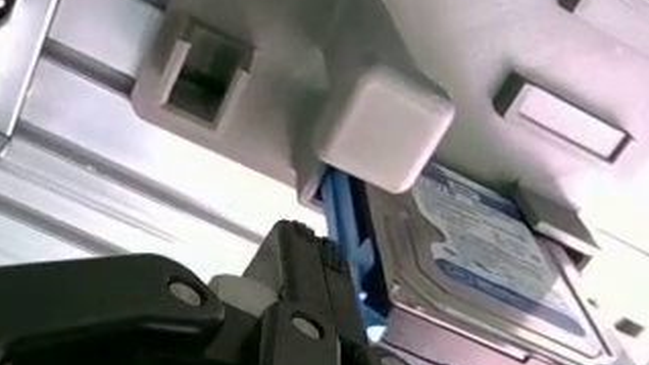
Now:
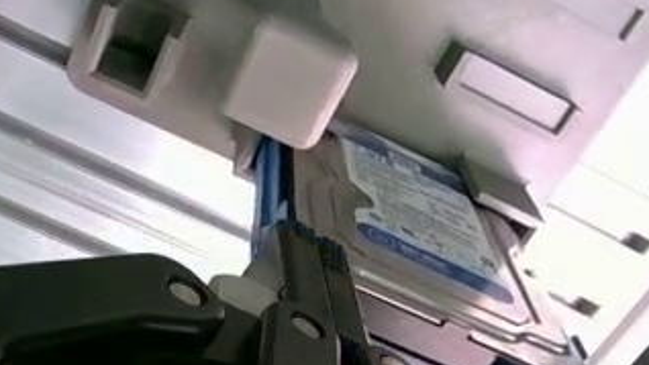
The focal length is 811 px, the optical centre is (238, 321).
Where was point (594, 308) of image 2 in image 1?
[639, 329]
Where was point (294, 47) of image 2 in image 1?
[391, 95]
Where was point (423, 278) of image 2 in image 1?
[501, 313]
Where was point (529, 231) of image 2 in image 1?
[585, 258]
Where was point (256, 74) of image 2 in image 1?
[357, 123]
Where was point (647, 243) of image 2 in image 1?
out of view
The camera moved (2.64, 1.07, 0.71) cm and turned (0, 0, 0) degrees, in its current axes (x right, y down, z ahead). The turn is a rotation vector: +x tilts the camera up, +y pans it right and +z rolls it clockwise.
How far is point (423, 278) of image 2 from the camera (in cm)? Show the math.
Match in image 1: (501, 313)
Lens distortion: small
Without the rotation = (501, 313) rotated by (0, 0, 0) degrees = (501, 313)
Disparity in x = 501 - 423 = 78 px
Pixels from centre = 501 - 238 = 263 px
Depth = (focal length * move right - pixels from centre * move ahead) / disparity = (811 * 2.64 - 263 * 0.71) / 78 = (2141.04 - 186.73) / 78 = 1954.31 / 78 = 25.1 cm
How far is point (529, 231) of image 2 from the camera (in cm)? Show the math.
Match in image 1: (585, 258)
Lens distortion: small
Without the rotation = (585, 258) rotated by (0, 0, 0) degrees = (585, 258)
Disparity in x = 585 - 529 = 56 px
Pixels from centre = 585 - 238 = 347 px
Depth = (focal length * move right - pixels from centre * move ahead) / disparity = (811 * 2.64 - 347 * 0.71) / 56 = (2141.04 - 246.37) / 56 = 1894.67 / 56 = 33.8 cm
